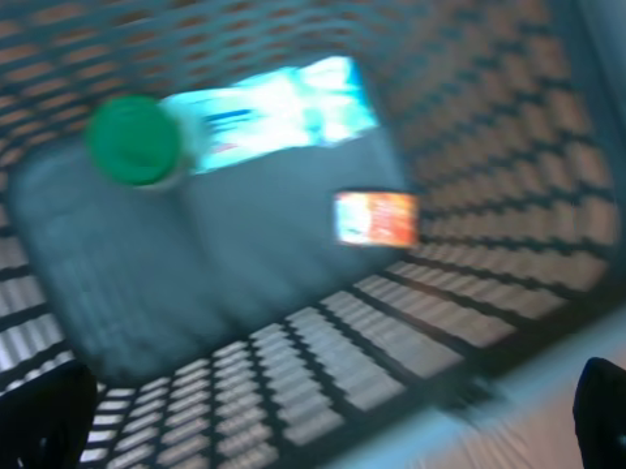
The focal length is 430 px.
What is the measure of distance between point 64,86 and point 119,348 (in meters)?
0.22

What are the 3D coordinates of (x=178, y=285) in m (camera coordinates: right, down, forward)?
(-0.125, 0.048, 0.396)

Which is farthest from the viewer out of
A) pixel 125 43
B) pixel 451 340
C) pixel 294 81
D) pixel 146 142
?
pixel 294 81

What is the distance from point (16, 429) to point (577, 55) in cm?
28.9

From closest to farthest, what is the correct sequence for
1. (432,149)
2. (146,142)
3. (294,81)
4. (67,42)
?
(67,42), (146,142), (432,149), (294,81)

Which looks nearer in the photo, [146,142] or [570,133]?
[570,133]

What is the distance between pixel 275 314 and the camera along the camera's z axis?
40.9cm

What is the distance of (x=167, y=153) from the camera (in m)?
0.32

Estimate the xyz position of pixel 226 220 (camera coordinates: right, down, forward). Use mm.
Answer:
(-83, -13, 409)

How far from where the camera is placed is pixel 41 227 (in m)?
0.37

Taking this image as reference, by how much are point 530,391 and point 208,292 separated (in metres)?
0.29

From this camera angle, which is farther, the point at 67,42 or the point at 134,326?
the point at 134,326

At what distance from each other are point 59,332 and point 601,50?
1.439 feet

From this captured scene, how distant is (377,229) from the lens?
0.41m

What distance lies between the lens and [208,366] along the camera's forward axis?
0.36 m

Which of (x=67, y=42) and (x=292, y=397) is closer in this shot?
(x=292, y=397)

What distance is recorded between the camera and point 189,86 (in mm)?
384

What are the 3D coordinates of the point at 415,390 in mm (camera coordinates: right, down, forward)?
(48, 73, 196)

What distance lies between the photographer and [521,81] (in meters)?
0.27

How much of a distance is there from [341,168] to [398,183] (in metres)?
0.06

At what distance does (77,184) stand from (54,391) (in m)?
0.35

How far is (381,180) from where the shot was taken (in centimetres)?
44.3

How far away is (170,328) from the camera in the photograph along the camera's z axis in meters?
0.39
